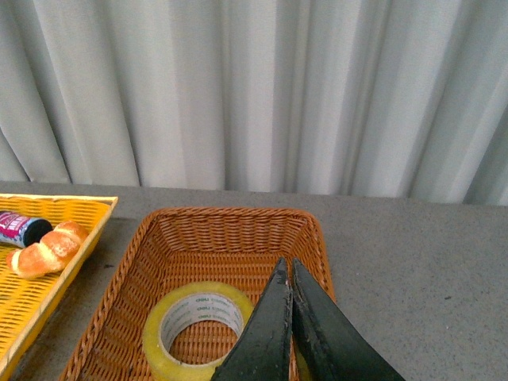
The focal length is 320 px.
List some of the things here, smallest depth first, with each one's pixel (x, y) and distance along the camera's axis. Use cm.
1. yellow tape roll: [187, 305]; 33.5 cm
2. yellow basket: [25, 305]; 38.3 cm
3. bread roll: [57, 248]; 40.6 cm
4. brown basket: [171, 248]; 45.7 cm

